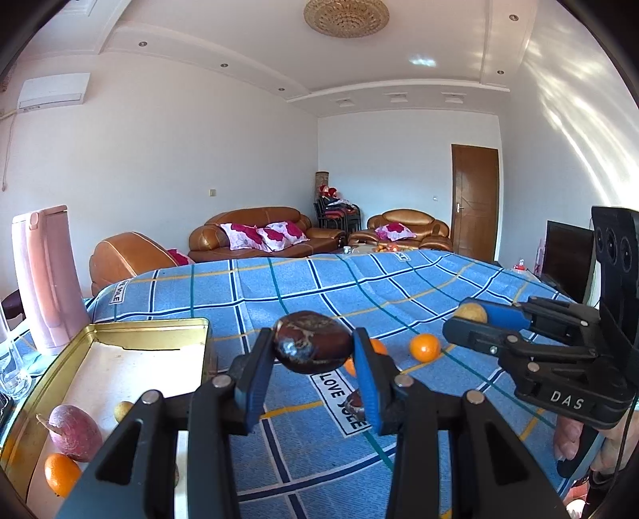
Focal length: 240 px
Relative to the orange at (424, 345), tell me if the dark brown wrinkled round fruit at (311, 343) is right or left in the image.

left

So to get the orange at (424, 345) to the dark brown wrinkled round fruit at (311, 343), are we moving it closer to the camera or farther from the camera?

closer

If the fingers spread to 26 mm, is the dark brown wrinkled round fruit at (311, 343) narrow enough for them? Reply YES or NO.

NO

